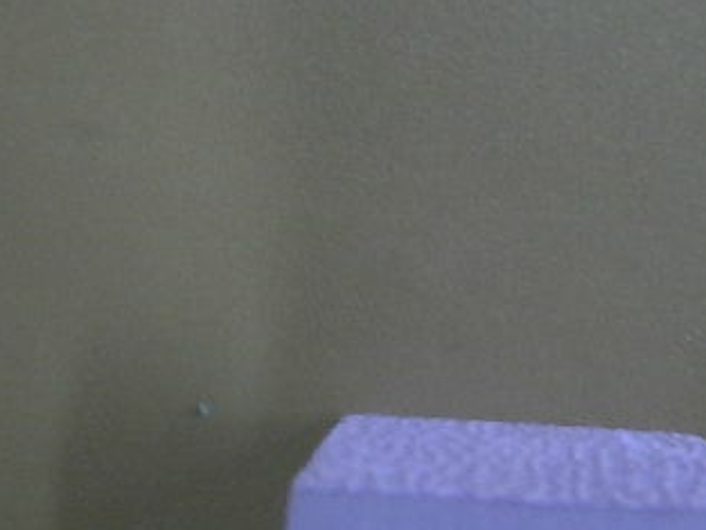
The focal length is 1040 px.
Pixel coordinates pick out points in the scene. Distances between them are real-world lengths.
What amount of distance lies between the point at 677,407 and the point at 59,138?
11.8 centimetres

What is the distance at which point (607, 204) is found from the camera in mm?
180

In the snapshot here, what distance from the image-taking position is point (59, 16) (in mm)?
189

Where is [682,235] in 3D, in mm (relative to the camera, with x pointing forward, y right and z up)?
(179, 58, 5)

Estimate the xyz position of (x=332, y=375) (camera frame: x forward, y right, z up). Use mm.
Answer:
(184, -3, -19)

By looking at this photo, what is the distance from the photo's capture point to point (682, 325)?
17.9cm

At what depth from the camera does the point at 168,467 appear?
0.187 m

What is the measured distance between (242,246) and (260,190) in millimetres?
10

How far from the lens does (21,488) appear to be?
0.189 m

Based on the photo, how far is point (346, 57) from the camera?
0.184 meters

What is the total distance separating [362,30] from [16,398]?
8.8 cm

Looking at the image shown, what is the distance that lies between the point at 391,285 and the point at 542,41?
5.1 cm

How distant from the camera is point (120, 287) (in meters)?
0.188

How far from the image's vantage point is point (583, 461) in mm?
147

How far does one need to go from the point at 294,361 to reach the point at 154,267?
30 mm

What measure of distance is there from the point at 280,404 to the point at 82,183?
0.052 m

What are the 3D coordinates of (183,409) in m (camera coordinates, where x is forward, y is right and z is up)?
(0.186, -0.029, -0.025)

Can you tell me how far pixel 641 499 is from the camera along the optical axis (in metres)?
0.121
